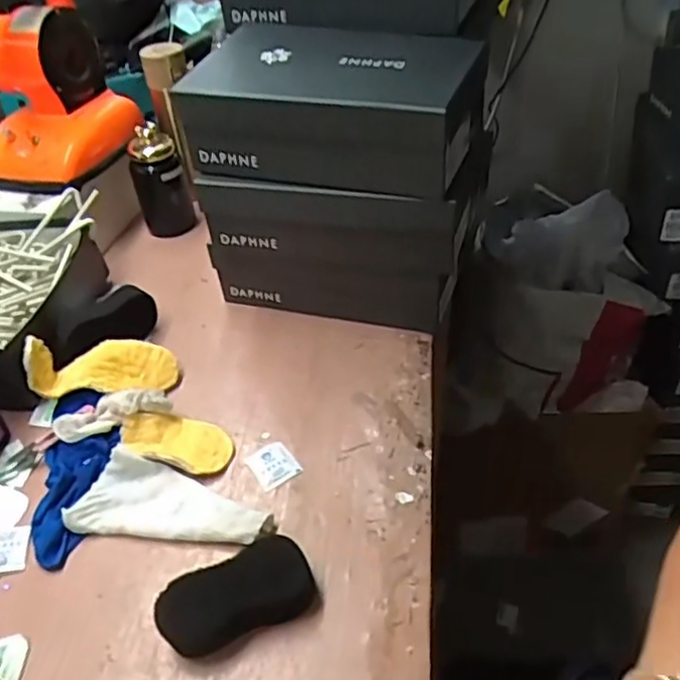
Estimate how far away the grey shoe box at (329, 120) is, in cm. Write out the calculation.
Edges: (172, 98), (481, 120)
Actual size: about 34.1 cm
Size in the image = sqrt((481 - 172)^2 + (120 - 98)^2) = 310 px
Focal length: about 660 px
Distance = focal length * actual size / size in the image = 660 * 34.1 / 310 = 72.6 cm
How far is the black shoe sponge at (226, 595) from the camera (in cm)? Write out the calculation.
Edges: (159, 633), (308, 563)
Actual size: about 14.0 cm
Size in the image = sqrt((308 - 159)^2 + (633 - 563)^2) = 165 px
Distance = focal length * actual size / size in the image = 660 * 14.0 / 165 = 56.0 cm
